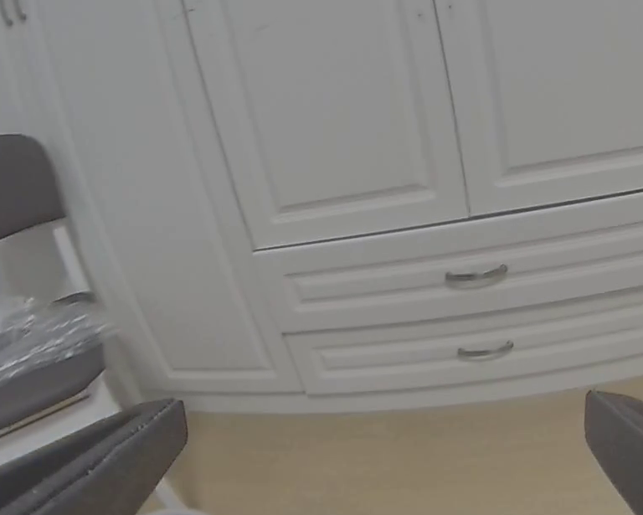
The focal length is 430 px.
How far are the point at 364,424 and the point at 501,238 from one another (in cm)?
52.4

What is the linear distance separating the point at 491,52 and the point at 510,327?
498 mm

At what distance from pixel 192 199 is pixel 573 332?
0.765 m

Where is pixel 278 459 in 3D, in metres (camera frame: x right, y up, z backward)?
(-0.099, -0.441, -0.928)

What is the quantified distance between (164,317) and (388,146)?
2.077 ft

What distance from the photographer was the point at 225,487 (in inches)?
35.01

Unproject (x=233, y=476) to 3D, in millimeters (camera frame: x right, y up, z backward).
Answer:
(-196, -476, -910)

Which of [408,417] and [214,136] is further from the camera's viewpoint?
[408,417]

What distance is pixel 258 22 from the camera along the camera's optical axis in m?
0.620

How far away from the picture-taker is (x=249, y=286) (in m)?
0.867

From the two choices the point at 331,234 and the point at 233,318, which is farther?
the point at 233,318

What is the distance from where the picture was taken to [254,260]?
2.708 ft

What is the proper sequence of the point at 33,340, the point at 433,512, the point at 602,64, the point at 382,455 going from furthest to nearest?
1. the point at 382,455
2. the point at 433,512
3. the point at 33,340
4. the point at 602,64

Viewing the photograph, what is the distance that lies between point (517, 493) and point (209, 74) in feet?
2.944

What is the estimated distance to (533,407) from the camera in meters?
0.838

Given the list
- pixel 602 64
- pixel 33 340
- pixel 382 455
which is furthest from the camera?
pixel 382 455

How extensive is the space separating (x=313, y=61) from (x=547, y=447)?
81.5cm

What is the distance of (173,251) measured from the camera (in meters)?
0.871

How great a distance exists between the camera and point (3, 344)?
64.6 cm

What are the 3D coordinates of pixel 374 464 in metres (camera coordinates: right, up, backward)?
(0.099, -0.421, -0.849)

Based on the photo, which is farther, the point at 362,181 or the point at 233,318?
the point at 233,318

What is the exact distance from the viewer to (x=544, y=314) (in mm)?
744

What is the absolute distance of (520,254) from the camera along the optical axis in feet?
2.252
